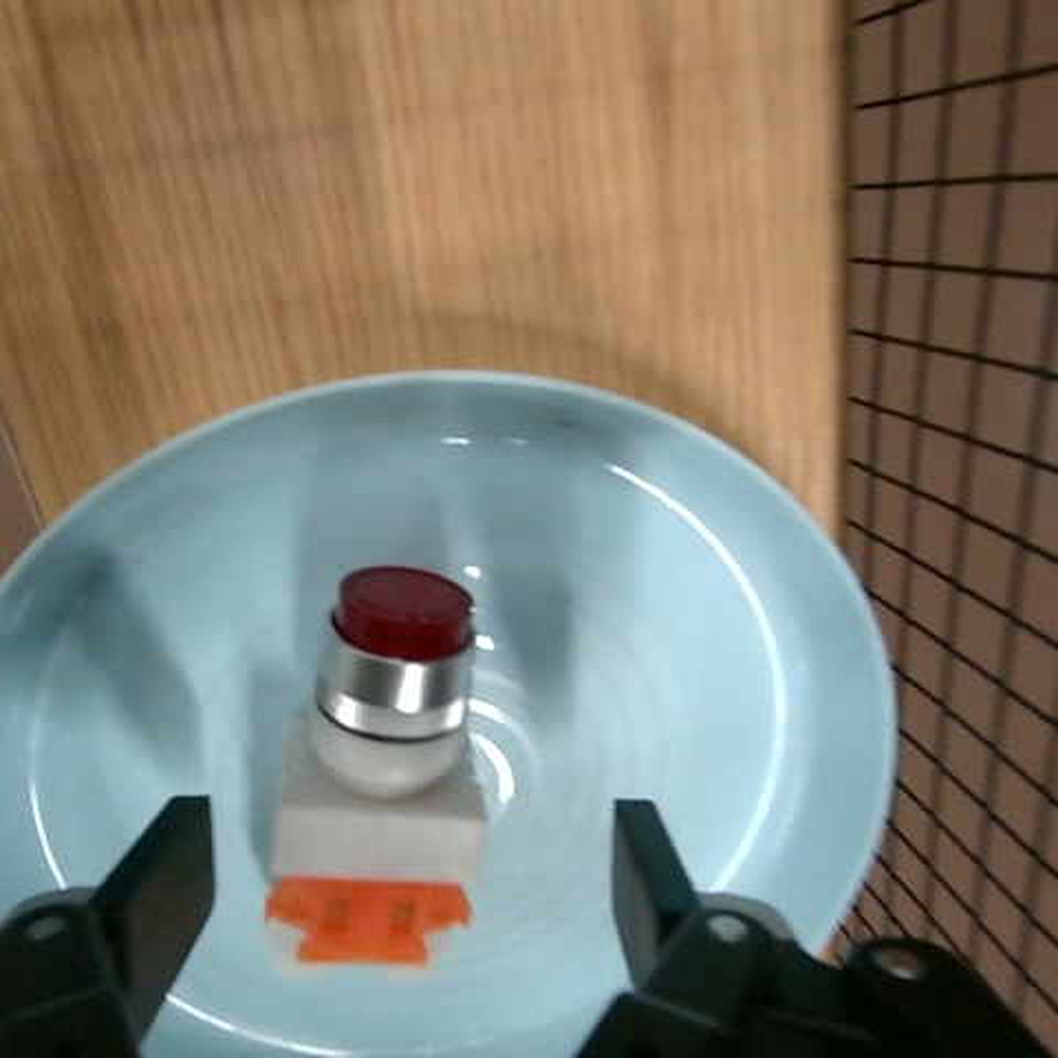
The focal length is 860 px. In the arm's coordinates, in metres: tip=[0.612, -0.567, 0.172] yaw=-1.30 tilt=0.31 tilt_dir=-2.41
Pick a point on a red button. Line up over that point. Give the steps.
Red button: at (382, 772)
Spot straight below the gripper: (411, 861)
Offset right in the image ≈ -0.004 m
Offset up in the image ≈ 0.025 m
Image right, in the arm's axes = (cos(yaw), sin(yaw)) = (cos(-1.30), sin(-1.30)) = (0.267, -0.964)
Image up, in the arm's axes = (-sin(yaw), cos(yaw)) = (0.964, 0.267)
Move = offset right × image right + offset up × image up = -0.004 × (0.267, -0.964) + 0.025 × (0.964, 0.267) = (0.023, 0.011) m
Goal = tip + move = (0.612, -0.567) + (0.023, 0.011) = (0.635, -0.556) m
Distance to move = √(0.023² + 0.011²) = 0.025 m
Lined up to begin with (within 0.02 m)? 0.025 ≥ 0.02, so no
